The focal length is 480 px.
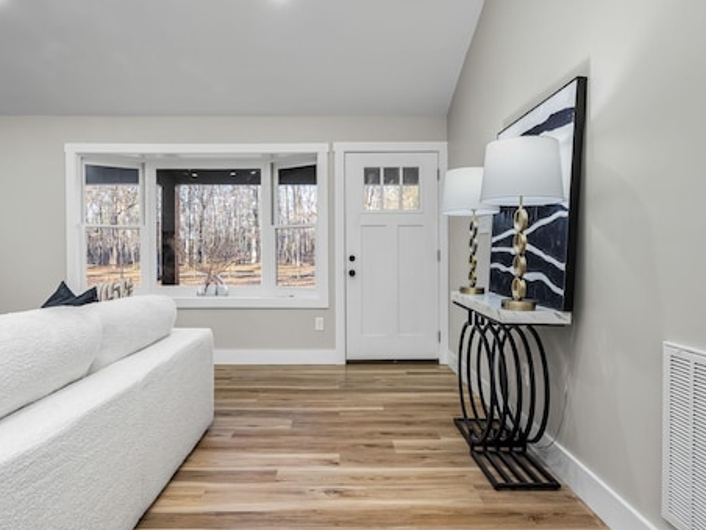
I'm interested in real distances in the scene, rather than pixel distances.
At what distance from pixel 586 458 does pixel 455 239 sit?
2329 mm

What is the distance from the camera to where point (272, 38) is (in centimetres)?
352

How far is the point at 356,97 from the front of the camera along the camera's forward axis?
4072 millimetres

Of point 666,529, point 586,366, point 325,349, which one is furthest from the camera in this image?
point 325,349

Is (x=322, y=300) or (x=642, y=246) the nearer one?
(x=642, y=246)

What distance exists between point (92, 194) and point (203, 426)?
2846 millimetres

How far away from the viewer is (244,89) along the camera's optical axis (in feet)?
13.0

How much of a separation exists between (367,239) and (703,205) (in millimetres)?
3054

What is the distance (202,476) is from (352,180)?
9.21ft

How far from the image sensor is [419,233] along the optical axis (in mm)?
4331

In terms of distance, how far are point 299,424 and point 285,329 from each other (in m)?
1.58

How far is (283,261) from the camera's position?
4599 mm

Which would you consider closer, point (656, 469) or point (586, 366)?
point (656, 469)

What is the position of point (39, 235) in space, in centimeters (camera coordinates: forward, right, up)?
(418, -277, 26)

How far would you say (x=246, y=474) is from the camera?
219 centimetres

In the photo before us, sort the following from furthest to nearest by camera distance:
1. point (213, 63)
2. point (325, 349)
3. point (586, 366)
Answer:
point (325, 349), point (213, 63), point (586, 366)

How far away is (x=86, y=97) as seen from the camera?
3965 mm

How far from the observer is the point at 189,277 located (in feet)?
15.1

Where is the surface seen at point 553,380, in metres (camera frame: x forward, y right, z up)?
(2.33, 0.94, -0.54)

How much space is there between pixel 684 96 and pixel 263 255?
367 cm

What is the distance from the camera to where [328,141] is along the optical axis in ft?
14.1

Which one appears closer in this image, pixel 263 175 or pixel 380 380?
pixel 380 380

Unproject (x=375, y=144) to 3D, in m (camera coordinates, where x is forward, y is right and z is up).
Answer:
(4.29, 0.19, 1.07)
